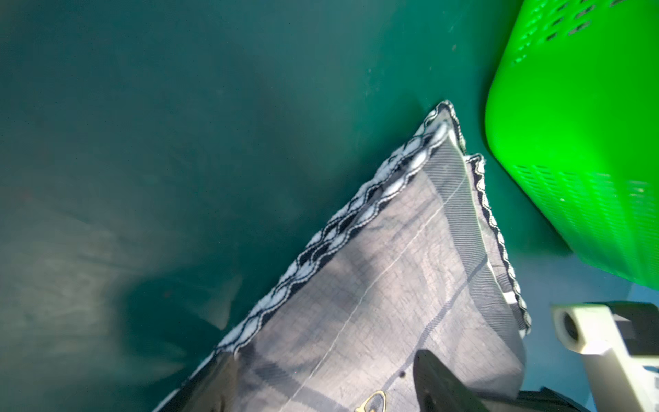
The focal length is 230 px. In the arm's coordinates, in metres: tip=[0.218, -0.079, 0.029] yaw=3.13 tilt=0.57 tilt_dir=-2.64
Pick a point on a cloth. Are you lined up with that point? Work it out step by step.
Cloth: pixel (374, 285)
Going straight down, the gripper lands at: (316, 326)
Gap right in the image ≈ 0.032 m
Gap up in the image ≈ 0.011 m
Image right, in the arm's axes = (cos(yaw), sin(yaw)) = (cos(3.13), sin(3.13)) = (-1.000, 0.012)
Image up, in the arm's axes = (-sin(yaw), cos(yaw)) = (-0.012, -1.000)
Move = gap right × image right + gap up × image up = 0.032 × (-1.000, 0.012) + 0.011 × (-0.012, -1.000) = (-0.032, -0.011) m
New position = tip + move = (0.218, -0.079) + (-0.032, -0.011) = (0.186, -0.090) m
Distance to move = √((-0.032)² + (-0.011)²) = 0.034 m
Lined up (within 0.02 m)? 0.034 ≥ 0.02, so no
